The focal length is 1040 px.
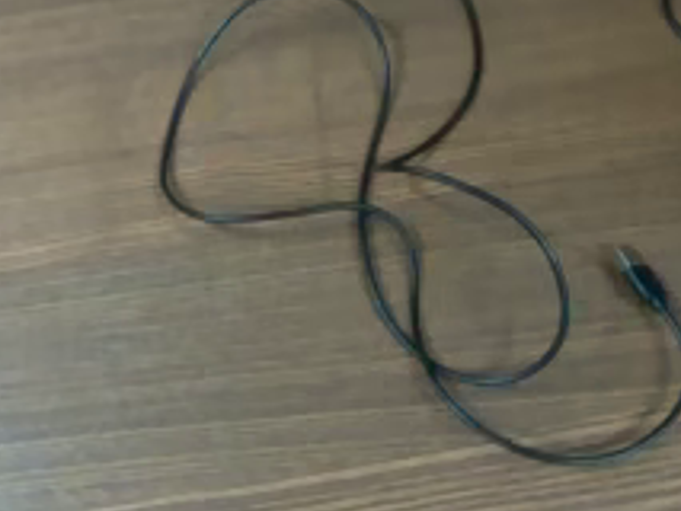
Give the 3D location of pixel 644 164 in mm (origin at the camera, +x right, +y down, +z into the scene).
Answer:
(145, -44, 501)

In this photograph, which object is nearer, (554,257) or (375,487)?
(375,487)

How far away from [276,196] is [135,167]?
7.2cm

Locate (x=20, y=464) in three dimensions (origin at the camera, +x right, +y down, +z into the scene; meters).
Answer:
(-0.137, 0.089, 0.445)

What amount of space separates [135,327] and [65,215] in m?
0.070

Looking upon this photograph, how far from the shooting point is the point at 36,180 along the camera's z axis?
1.652 feet

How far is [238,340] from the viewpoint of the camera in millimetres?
467

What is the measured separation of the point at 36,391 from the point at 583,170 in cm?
27.3

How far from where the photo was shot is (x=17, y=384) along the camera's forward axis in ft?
1.511

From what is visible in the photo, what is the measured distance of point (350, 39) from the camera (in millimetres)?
535

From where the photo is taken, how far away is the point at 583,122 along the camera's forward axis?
1.678 feet

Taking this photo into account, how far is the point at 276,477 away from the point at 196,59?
0.720 ft

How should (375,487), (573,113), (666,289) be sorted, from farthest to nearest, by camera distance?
(573,113), (666,289), (375,487)

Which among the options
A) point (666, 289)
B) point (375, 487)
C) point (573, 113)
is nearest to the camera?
point (375, 487)

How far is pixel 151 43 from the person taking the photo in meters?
0.537

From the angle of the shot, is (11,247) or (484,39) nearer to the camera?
(11,247)

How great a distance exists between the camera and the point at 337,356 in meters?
0.464

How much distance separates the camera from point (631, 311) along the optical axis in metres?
0.470

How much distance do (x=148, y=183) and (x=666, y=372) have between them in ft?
0.829

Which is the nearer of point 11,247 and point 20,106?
point 11,247

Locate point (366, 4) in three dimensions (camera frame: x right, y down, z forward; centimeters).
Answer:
(1.3, -13.3, 54.4)

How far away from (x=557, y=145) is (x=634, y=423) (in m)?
0.138

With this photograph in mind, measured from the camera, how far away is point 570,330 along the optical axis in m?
0.467
